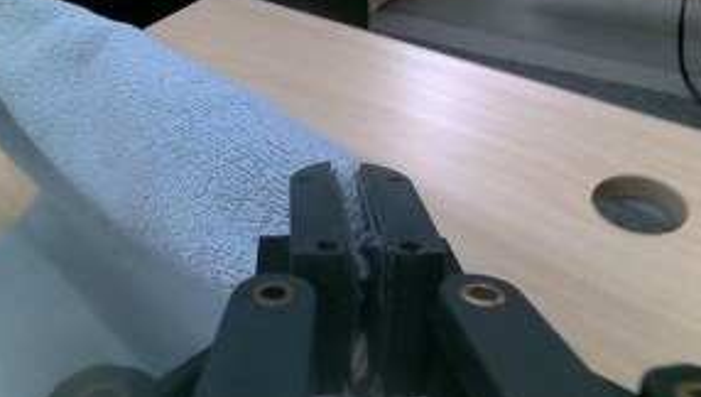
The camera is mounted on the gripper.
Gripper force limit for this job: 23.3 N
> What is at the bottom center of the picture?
It is a black robot gripper with two jaws.
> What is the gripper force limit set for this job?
23.3 N
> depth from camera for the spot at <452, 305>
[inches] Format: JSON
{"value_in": 2.7}
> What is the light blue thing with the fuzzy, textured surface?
A towel or cloth
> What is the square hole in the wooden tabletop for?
The hole is round, not square; its purpose isn't shown.
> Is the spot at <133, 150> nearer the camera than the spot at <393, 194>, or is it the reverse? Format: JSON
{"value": "spot at <393, 194>"}
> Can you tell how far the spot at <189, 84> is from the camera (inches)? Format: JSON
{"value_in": 6.8}
